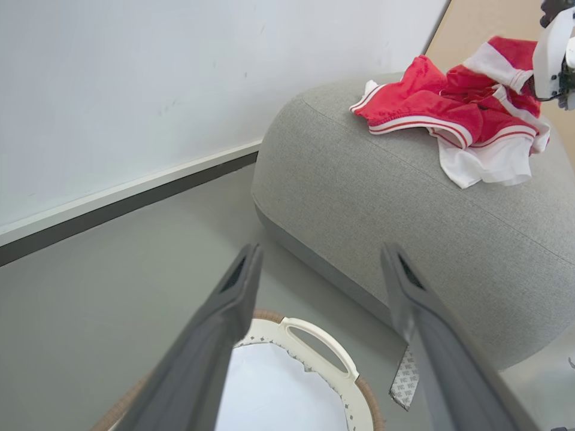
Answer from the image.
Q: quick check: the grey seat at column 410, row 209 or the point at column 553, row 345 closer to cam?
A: grey seat at column 410, row 209
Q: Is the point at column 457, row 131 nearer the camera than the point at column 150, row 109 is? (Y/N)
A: Y.
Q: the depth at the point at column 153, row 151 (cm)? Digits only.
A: 60.3
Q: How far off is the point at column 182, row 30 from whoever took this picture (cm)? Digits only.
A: 50.9
